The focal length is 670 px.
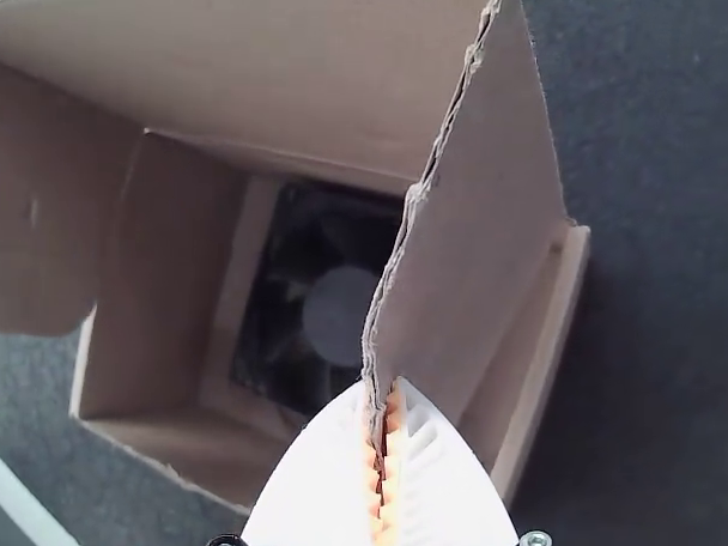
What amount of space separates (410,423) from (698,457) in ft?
0.60

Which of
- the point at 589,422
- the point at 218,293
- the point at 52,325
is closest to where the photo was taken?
the point at 52,325

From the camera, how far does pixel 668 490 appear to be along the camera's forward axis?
9.63 inches

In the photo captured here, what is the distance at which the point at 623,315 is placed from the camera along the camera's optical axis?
259 millimetres

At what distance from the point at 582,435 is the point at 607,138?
0.13 meters

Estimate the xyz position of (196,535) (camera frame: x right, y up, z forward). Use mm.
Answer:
(-92, -143, 326)

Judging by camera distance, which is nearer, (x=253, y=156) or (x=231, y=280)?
(x=253, y=156)

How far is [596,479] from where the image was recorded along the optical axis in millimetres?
257

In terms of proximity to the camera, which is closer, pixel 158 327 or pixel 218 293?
pixel 158 327

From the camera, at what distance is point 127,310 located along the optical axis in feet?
0.87

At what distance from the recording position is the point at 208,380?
0.32 m

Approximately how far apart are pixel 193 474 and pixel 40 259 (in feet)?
0.33

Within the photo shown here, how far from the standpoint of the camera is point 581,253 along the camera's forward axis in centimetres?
18.2

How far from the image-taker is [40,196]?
213mm

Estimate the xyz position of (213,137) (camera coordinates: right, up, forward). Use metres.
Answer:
(-0.058, 0.053, 0.244)

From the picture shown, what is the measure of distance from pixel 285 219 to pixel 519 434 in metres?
0.15

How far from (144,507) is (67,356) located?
0.10 m

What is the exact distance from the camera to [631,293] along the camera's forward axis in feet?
0.85

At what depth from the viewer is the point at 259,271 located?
0.945 feet

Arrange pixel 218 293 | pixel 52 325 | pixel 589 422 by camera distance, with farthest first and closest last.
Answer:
pixel 218 293
pixel 589 422
pixel 52 325

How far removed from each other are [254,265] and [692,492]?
0.764ft

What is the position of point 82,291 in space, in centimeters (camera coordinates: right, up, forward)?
(-11.3, -0.7, 24.2)

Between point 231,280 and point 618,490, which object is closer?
point 618,490
